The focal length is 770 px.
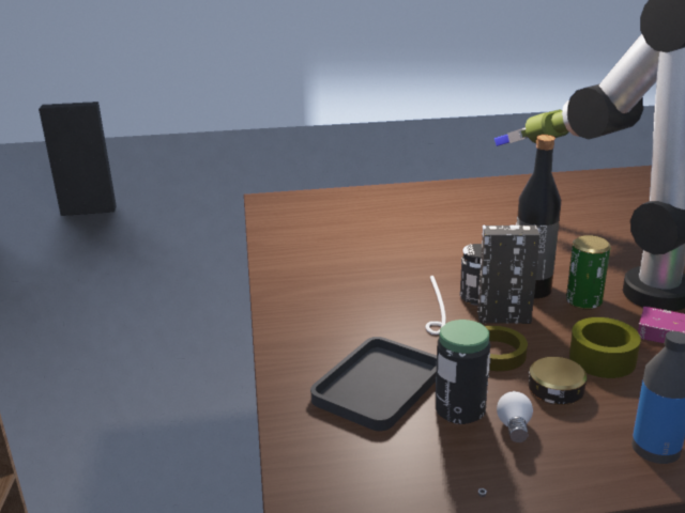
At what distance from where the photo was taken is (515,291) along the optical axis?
52.21 inches

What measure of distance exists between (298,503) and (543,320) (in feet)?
1.958

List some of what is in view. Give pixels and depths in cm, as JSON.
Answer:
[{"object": "can", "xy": [557, 381], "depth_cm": 114.2}]

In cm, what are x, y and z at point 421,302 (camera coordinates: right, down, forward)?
(14.7, 8.7, 143.0)

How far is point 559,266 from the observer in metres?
1.545

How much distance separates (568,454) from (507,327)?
332 millimetres

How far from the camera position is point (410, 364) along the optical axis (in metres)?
1.246

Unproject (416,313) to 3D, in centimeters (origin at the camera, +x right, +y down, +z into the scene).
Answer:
(13.5, 10.4, 139.6)

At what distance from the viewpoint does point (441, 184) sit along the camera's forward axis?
1967 mm

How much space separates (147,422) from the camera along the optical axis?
260.4cm

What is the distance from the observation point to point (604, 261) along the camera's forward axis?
134.8 centimetres

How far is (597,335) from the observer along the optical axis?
1274 mm

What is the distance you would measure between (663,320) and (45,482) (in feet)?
6.180

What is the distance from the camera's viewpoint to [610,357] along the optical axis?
118.5 centimetres
